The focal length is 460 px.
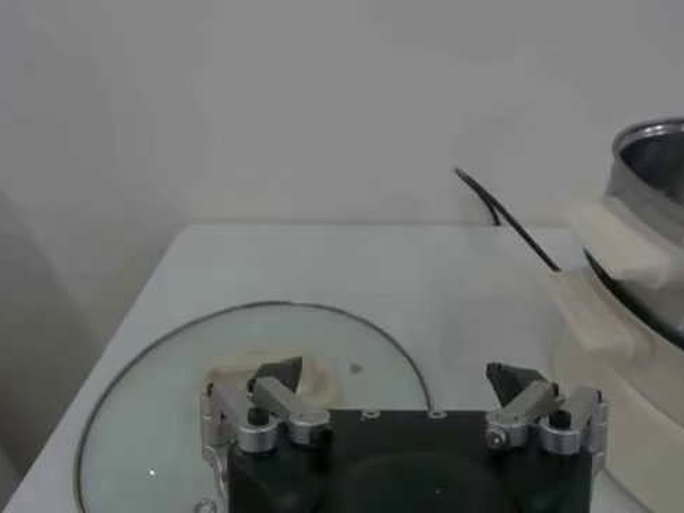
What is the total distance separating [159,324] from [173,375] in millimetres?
82

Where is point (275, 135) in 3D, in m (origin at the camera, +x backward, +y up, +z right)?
(-0.595, 0.154, -0.085)

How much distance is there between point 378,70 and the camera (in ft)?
1.799

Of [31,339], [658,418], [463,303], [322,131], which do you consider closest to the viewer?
[658,418]

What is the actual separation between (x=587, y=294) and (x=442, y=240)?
1.032 feet

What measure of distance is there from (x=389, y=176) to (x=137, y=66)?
333 millimetres

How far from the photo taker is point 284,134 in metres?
0.594

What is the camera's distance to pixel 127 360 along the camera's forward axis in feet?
1.451

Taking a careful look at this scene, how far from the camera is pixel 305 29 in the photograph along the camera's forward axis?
0.526 metres

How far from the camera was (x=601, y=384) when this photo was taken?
0.331 metres

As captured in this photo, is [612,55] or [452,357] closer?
[452,357]

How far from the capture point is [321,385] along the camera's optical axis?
0.379 m

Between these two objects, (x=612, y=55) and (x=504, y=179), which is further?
(x=504, y=179)

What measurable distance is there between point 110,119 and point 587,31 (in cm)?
58.5

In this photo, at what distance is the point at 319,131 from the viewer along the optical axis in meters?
0.590

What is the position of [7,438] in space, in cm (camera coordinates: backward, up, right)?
(-90.6, -34.6, -63.5)

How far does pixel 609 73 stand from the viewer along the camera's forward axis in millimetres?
543

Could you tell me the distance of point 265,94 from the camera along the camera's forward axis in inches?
22.32

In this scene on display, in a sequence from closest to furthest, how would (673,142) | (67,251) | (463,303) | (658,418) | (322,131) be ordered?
(658,418) → (673,142) → (463,303) → (322,131) → (67,251)

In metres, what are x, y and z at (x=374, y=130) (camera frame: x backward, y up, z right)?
(-0.588, 0.162, 0.042)

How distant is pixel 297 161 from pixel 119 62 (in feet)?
0.766

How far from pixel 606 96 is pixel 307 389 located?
514 millimetres

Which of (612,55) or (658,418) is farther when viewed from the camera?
(612,55)
